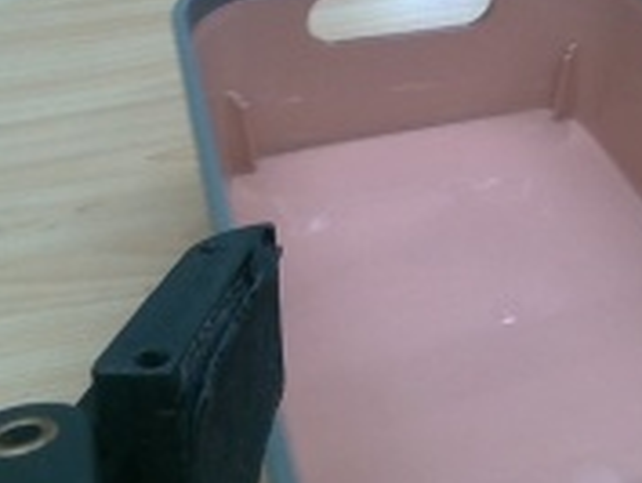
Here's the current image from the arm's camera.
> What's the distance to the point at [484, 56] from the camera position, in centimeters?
36.0
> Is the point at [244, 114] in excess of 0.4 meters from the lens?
No.
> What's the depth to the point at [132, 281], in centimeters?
32.1
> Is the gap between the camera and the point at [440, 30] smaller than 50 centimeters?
Yes.
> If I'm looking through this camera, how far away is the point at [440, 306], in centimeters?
30.2
